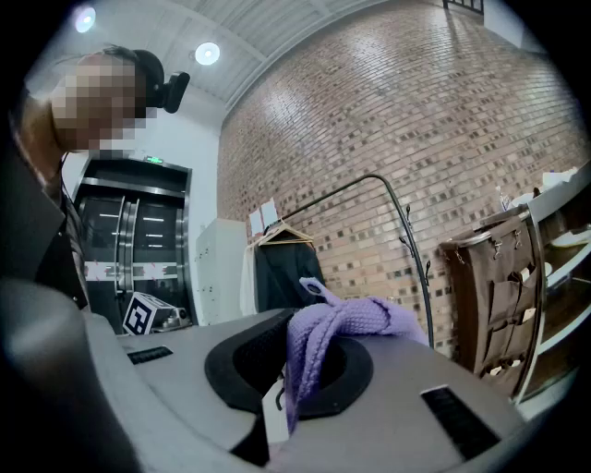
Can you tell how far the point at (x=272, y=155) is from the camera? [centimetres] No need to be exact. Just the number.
158
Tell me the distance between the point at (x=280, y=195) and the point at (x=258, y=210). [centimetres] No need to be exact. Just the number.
38
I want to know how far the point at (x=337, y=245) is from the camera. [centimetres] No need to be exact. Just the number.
104
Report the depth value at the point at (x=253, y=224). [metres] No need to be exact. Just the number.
1.70
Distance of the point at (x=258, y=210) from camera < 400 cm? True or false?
true
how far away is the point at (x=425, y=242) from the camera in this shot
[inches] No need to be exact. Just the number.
27
